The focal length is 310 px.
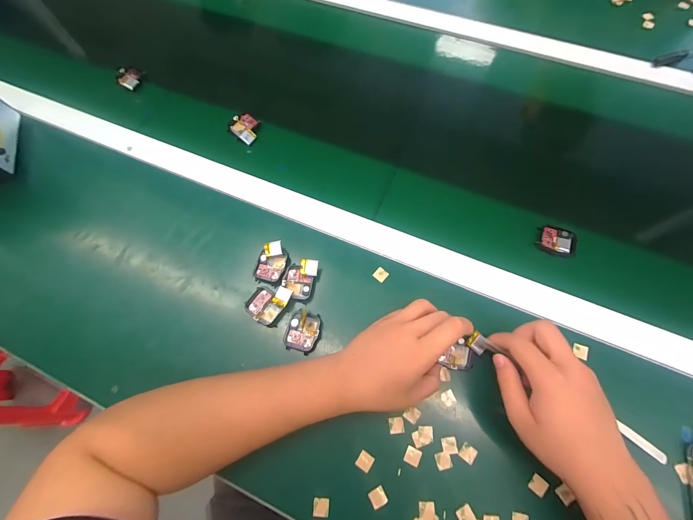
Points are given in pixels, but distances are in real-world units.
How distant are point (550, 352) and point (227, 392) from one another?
0.303m

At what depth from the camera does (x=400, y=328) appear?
312 mm

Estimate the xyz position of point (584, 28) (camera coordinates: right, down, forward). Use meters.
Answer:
(0.465, -0.453, 0.599)

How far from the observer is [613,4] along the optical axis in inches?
22.85

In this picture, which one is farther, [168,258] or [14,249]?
[14,249]

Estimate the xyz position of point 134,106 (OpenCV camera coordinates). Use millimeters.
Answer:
(-362, -263, 523)

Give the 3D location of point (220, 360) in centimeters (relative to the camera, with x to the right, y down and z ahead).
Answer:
(-15.0, 11.9, 36.3)

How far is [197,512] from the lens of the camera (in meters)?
0.489

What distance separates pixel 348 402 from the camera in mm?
295

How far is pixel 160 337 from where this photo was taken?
381mm

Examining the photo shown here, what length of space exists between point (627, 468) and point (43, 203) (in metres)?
0.799

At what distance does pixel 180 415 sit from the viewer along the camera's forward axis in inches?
11.10

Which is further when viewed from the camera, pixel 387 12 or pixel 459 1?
pixel 459 1

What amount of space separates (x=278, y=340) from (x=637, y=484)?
0.351 meters

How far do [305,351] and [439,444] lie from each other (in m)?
0.175

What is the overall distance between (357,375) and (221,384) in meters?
0.133

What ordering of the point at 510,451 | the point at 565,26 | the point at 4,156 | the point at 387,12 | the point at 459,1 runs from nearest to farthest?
the point at 510,451 < the point at 4,156 < the point at 387,12 < the point at 565,26 < the point at 459,1

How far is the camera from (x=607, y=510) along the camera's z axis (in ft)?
0.775

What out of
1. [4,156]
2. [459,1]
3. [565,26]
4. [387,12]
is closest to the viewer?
[4,156]

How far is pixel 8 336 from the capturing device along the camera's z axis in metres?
0.501

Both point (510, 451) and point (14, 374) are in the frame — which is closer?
point (510, 451)

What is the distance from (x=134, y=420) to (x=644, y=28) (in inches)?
37.80

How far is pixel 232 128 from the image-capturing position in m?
0.479
